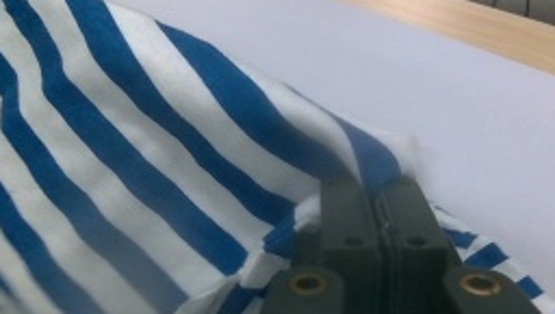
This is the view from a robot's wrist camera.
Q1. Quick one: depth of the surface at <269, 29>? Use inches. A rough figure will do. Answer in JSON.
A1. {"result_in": 14}

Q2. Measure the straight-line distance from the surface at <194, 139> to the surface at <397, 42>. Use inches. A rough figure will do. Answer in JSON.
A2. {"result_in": 10}

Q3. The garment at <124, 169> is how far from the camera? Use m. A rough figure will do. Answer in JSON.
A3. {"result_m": 0.11}

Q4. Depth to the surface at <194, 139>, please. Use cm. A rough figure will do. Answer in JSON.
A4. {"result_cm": 11}

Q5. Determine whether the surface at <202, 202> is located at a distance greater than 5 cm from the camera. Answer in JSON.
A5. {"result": true}

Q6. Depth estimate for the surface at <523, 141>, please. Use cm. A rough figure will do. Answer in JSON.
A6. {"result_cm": 25}

